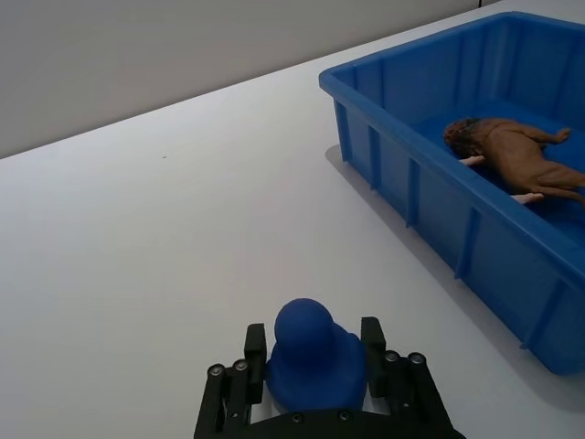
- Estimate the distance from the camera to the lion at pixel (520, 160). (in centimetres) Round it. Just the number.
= 21
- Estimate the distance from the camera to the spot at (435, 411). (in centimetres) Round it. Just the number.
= 13
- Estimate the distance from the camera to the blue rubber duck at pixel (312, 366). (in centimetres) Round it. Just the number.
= 15
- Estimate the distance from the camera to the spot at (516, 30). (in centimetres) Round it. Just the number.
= 28
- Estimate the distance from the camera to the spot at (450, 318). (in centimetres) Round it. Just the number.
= 18
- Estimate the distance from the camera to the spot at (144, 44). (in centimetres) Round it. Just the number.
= 42
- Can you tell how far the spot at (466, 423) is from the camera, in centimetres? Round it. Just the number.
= 14
